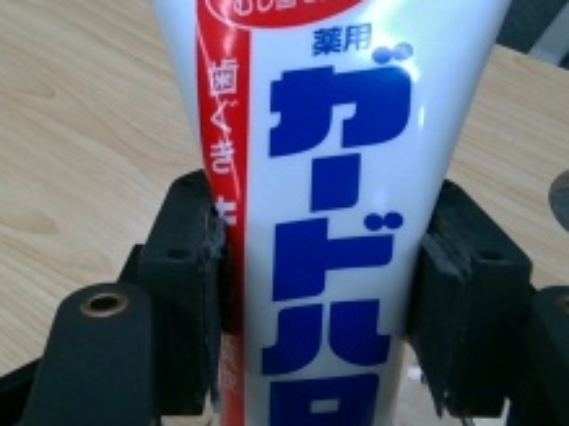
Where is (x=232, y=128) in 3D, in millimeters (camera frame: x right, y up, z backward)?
(-7, 12, -76)

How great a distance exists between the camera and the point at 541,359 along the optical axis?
68 mm

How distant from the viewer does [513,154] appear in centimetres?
28.4

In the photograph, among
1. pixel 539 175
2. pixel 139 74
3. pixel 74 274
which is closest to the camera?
pixel 74 274

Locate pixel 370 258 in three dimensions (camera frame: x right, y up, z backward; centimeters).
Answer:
(1.3, -0.7, -8.4)

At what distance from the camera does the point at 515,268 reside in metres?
0.074

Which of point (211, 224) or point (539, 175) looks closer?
point (211, 224)

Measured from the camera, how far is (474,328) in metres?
0.076

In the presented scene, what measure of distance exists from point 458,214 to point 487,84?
24.9 centimetres

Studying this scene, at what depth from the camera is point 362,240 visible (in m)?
0.083

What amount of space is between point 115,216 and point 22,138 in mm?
76

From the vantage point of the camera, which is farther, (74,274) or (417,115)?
(74,274)

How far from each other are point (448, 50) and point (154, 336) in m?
0.052

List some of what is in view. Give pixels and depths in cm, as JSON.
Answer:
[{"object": "tube", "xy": [339, 118], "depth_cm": 7.6}]

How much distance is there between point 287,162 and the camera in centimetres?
7.8

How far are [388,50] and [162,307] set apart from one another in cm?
4.5

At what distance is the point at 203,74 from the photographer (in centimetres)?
7.5

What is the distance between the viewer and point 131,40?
33.3 cm
